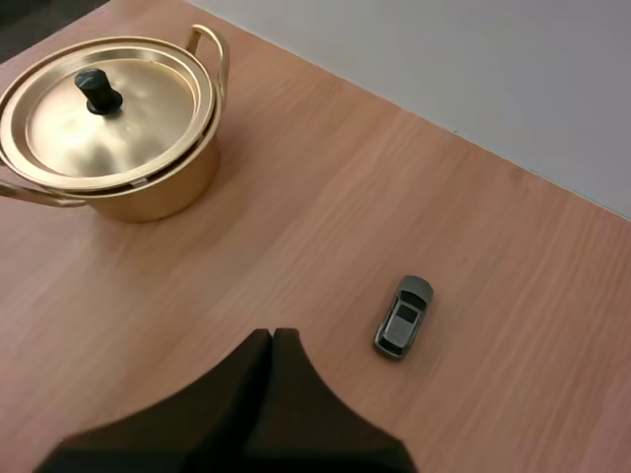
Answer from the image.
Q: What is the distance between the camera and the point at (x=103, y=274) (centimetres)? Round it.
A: 32 cm
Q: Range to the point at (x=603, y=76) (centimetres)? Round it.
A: 27 cm
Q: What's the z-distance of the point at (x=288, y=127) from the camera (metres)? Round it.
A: 0.39 m
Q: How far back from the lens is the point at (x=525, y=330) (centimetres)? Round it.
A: 29 cm
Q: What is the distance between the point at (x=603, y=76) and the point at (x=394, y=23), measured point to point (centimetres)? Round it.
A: 17 cm
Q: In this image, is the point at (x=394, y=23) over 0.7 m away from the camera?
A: no
